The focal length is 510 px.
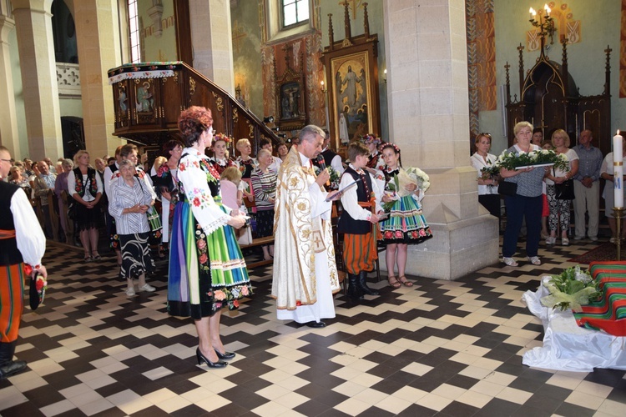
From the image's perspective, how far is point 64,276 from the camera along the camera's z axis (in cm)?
751

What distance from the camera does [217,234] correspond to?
12.3 ft

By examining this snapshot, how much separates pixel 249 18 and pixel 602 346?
16.2 m

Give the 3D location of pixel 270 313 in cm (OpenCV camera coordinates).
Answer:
(-43, 107, 524)

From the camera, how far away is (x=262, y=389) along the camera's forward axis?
351cm

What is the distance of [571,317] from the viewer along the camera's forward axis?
3.83 metres

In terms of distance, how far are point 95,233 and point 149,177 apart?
6.53 feet

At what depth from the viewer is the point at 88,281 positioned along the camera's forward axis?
7109mm

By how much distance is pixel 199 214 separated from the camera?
142 inches

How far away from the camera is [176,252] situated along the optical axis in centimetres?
378

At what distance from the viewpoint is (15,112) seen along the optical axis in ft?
59.2

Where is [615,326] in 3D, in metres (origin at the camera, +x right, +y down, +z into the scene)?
(2.03, 0.79, 3.45)

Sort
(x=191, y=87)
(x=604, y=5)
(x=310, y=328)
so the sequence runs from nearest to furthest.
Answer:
(x=310, y=328) → (x=191, y=87) → (x=604, y=5)

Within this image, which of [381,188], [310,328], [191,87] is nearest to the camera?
[310,328]

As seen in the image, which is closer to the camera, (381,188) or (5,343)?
(5,343)

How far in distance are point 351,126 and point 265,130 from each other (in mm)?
5729

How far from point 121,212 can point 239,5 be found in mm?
13500

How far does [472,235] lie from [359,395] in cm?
357

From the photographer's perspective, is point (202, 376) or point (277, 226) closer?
point (202, 376)

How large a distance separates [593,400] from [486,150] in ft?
14.9

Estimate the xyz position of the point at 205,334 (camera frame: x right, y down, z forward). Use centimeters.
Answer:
(-81, 95, 389)

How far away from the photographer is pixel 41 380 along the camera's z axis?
3877mm
